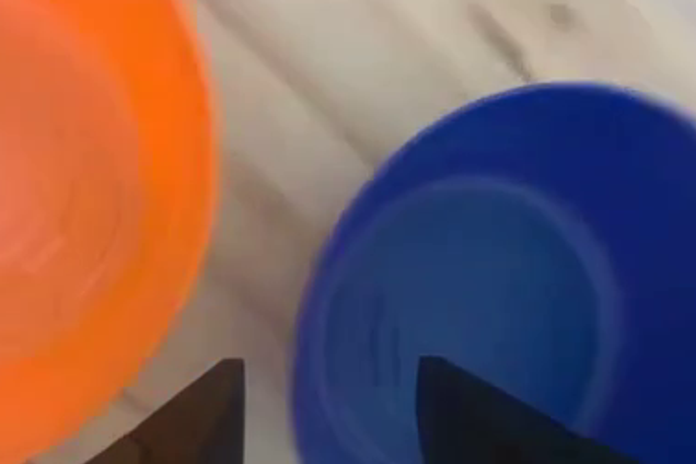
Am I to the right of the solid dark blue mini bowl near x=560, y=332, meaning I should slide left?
No
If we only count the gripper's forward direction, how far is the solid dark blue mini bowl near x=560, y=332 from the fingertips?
2.2 inches
